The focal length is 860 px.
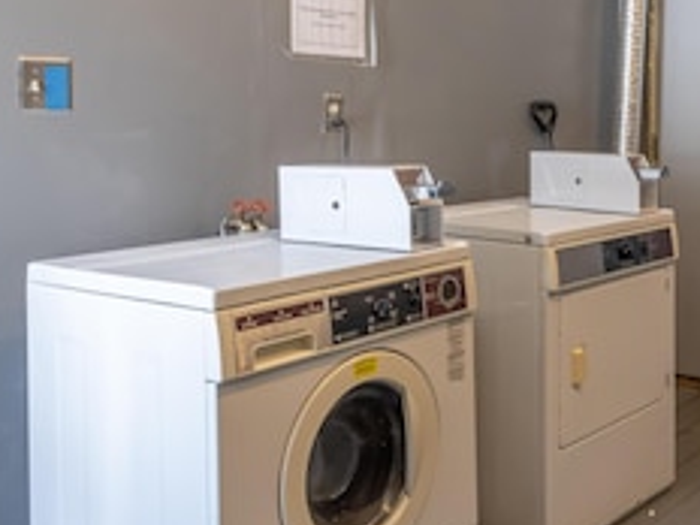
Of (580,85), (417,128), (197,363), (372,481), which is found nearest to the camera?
(197,363)

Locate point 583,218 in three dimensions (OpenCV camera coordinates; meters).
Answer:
(0.71, -0.13, 2.51)

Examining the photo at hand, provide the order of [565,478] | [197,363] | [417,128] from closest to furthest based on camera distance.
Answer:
[197,363] < [565,478] < [417,128]

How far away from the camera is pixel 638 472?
103 inches

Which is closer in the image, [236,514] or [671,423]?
[236,514]

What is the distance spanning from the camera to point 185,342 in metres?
1.60

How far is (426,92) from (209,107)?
0.86 meters

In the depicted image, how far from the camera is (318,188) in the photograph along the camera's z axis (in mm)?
2092

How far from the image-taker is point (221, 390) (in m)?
1.55

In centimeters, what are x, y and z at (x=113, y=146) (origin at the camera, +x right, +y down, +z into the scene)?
(-56, -30, 226)

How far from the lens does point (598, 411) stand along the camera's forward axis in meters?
2.44

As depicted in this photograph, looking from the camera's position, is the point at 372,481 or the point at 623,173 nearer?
the point at 372,481

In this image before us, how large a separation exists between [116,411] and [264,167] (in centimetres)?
97

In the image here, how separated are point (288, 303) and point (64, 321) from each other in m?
0.53

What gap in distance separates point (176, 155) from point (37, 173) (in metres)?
0.35

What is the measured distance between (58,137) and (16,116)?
10 centimetres

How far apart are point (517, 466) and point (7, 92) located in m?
1.57

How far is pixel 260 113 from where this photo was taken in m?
2.53

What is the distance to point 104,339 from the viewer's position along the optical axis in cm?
180

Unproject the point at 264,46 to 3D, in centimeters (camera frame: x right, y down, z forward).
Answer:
(-23, -62, 251)

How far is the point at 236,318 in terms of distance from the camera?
155 centimetres

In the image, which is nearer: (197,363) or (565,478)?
(197,363)

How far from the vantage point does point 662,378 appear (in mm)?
2629
